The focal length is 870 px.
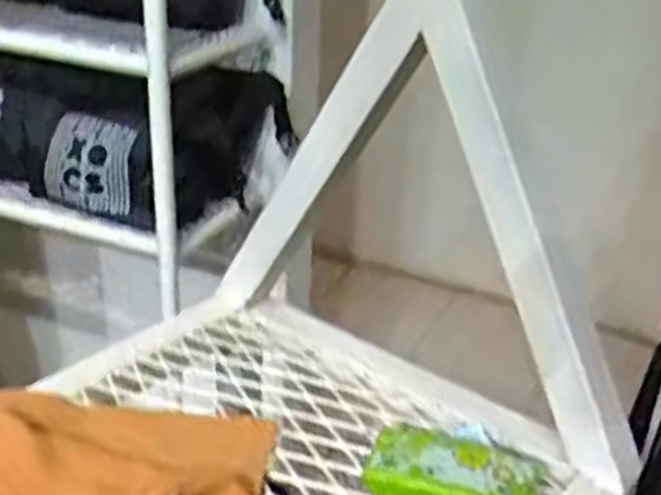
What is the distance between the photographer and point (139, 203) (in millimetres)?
1337

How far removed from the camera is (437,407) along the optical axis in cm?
67.2

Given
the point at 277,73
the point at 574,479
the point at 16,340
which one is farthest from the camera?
the point at 16,340

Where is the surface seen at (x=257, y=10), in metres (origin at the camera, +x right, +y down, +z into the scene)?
(-0.119, -0.389, 1.424)

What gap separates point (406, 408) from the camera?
67.9cm

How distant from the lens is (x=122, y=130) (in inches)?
52.39

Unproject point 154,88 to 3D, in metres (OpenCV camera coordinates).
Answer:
(-0.240, -0.216, 1.176)

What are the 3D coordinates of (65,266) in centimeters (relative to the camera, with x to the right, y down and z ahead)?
(-57.8, 4.2, 186.9)

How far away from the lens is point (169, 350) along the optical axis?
720mm

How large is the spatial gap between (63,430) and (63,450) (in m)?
0.02

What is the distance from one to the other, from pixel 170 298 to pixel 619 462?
89.6 cm

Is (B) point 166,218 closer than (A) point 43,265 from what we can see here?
Yes

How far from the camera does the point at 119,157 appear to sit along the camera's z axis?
131.5 centimetres

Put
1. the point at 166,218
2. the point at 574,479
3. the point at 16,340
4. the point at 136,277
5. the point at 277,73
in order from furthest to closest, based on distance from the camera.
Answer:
1. the point at 16,340
2. the point at 136,277
3. the point at 277,73
4. the point at 166,218
5. the point at 574,479

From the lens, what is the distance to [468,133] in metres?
0.58

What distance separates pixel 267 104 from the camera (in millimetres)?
1450

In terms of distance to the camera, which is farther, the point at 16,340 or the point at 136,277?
the point at 16,340

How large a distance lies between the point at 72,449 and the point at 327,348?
23.9cm

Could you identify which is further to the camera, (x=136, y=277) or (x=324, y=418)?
(x=136, y=277)

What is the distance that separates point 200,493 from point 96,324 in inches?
56.78

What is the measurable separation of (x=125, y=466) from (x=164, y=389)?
113 millimetres

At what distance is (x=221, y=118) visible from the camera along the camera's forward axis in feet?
4.69

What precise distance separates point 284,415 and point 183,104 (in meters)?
0.87
